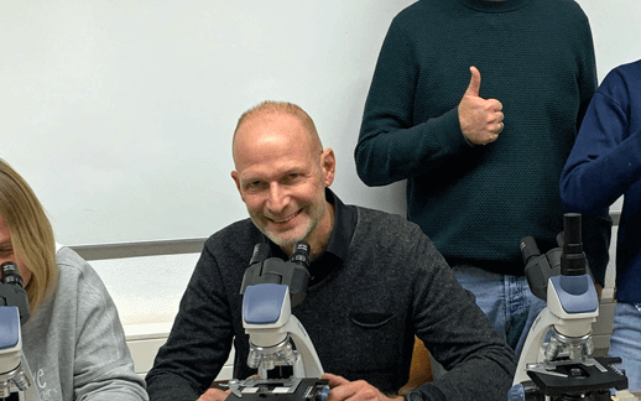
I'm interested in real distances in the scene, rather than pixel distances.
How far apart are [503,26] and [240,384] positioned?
1364 millimetres

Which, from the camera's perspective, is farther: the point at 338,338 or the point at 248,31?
the point at 248,31

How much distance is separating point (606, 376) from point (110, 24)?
1860mm

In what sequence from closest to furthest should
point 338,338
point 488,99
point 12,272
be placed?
point 12,272, point 338,338, point 488,99

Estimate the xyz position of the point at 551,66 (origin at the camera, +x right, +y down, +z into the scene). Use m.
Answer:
(0.65, -0.38, 2.65)

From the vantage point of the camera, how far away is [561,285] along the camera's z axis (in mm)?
1758

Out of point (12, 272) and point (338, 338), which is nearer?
point (12, 272)

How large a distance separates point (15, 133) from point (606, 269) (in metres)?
1.87

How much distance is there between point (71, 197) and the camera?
9.86 feet

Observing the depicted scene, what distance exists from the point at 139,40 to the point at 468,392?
60.4 inches

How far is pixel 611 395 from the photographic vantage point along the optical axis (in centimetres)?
202

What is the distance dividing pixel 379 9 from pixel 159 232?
3.19 ft

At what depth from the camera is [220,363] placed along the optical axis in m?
2.23

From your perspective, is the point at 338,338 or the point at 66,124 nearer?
the point at 338,338

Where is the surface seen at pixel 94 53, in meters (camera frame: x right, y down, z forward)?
(-0.67, -0.44, 2.93)

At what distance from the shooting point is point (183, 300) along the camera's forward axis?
2.22 meters

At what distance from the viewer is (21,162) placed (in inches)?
117

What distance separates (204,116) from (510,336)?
114 centimetres

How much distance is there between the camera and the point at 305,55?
298 centimetres

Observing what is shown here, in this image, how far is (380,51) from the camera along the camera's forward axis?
2863 millimetres

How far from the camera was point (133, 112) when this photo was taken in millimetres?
2972

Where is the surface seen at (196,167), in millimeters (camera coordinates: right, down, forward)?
(-382, -102, 3021)

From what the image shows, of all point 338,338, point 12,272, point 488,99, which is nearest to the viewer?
point 12,272
